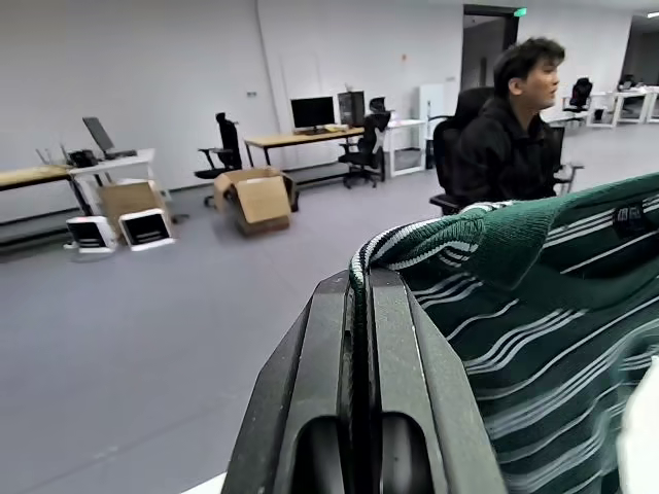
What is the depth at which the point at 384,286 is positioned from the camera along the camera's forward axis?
0.080 meters

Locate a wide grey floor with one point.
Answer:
(154, 328)

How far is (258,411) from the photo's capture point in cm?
5.7

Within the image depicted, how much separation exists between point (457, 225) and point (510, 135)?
4.040 ft

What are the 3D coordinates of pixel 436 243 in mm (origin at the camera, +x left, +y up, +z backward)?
(-29, 6, -94)

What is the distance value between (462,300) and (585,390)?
0.122 meters

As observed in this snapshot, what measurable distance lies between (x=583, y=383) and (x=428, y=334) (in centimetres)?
16.0

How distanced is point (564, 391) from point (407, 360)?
15.8 cm

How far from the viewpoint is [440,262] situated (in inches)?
3.85

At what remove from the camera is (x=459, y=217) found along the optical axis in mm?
97

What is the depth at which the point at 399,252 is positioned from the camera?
0.092 metres

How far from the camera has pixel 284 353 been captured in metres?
0.064

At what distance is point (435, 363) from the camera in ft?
0.201

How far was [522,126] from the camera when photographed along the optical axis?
3.637ft

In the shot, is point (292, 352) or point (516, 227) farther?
point (516, 227)

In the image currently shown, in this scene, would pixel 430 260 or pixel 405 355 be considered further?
pixel 430 260

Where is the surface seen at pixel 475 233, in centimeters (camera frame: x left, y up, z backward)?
(-4.2, 1.0, -9.7)
